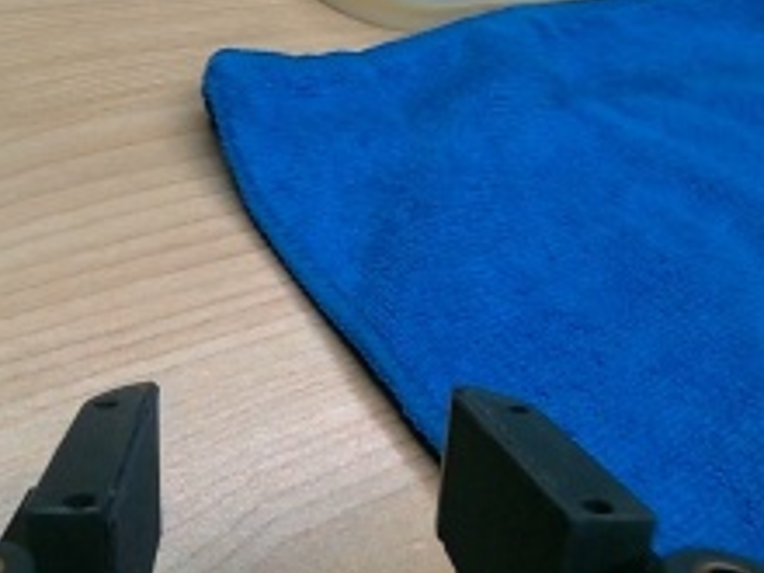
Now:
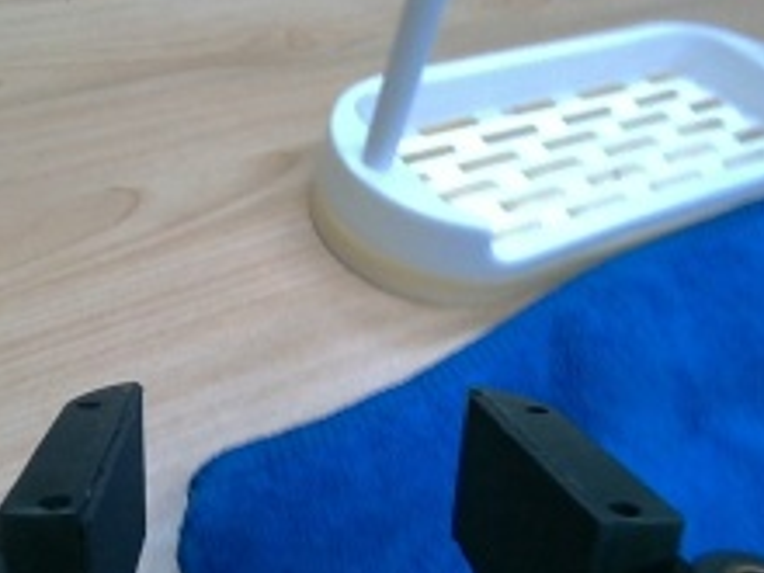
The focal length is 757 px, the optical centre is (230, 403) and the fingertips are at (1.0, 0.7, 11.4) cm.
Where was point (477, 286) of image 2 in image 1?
[414, 9]
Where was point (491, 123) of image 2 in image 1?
out of view
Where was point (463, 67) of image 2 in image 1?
out of view
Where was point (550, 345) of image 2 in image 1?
[463, 46]
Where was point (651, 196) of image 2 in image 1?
out of view
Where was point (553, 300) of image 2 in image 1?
[469, 24]
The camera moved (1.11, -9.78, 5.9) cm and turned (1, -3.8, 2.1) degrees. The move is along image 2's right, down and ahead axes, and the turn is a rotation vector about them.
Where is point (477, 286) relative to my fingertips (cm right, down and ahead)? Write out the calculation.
Same point in image 1: (414, 9)
Lens distortion: small
Corrected for the turn = (414, 9) rotated by (-1, 3.8, -2.1) degrees = (452, 11)
Parallax in y = 11 - 286 = -275 px
Pixels from centre = 11 - 403 = -392 px
Depth = (focal length * move down - pixels from centre * move ahead) / parallax = (757 * (-9.78) - (-392) * 5.9) / (-275) = (-7403.46 - (-2312.8)) / (-275) = -5090.66 / (-275) = 18.5 cm
Right of the camera = (x - centre x) * depth / focal length = (477 - 230) * 18.5 / 757 = 6.0 cm
Down from the camera = (y - centre y) * depth / focal length = (286 - 403) * 18.5 / 757 = -2.9 cm
Offset = (right, down, depth) - fingertips = (6.0, -2.9, 18.5) - (1.0, 0.7, 11.4) = (5.0, -3.6, 7.1) cm
Between the fingers? no
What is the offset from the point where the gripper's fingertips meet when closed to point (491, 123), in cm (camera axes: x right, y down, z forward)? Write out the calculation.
Same point in image 1: out of view, so can't triangulate
Depth by eye: about 22.0 cm
Right of the camera = (x - centre x) * depth / focal length = (491 - 230) * 22.0 / 757 = 7.6 cm
Down from the camera = (y - centre y) * depth / focal length = (123 - 403) * 22.0 / 757 = -8.1 cm
Offset = (right, down, depth) - fingertips = (7.6, -8.1, 22.0) - (1.0, 0.7, 11.4) = (6.6, -8.8, 10.6) cm
Between the fingers? no
